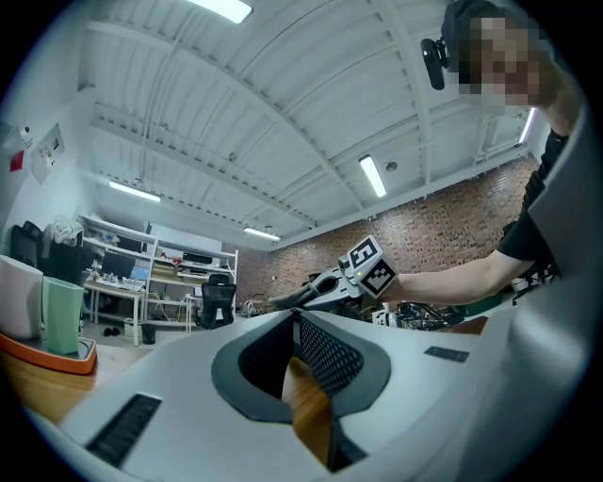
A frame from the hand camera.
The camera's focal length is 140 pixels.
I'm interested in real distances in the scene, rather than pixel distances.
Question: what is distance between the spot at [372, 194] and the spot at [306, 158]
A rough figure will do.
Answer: 185 centimeters.

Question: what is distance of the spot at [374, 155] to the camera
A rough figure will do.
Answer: 218 centimeters.

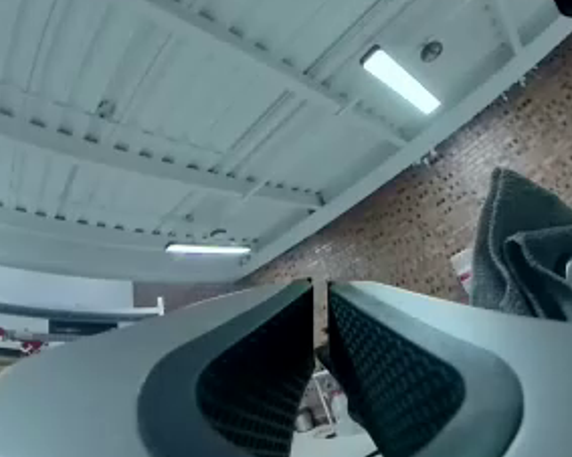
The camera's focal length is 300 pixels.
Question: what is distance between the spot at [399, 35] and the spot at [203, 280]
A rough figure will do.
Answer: 452 centimeters.

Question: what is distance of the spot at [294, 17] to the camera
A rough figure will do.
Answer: 181 centimeters.

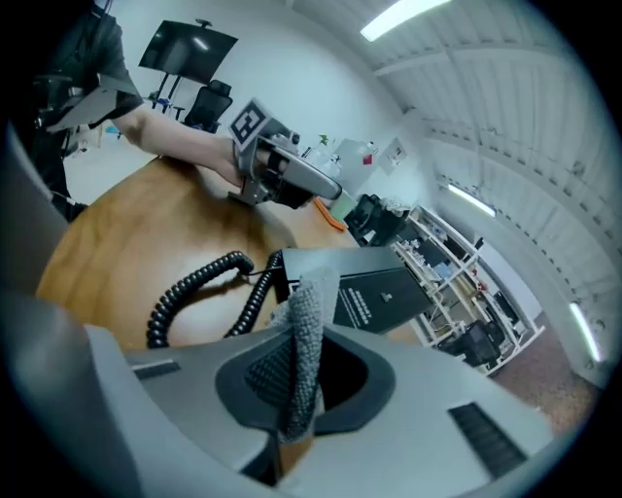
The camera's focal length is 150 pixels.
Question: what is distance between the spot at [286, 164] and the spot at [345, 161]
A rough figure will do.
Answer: 226 centimeters.

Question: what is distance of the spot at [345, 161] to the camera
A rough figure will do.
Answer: 203 centimeters.

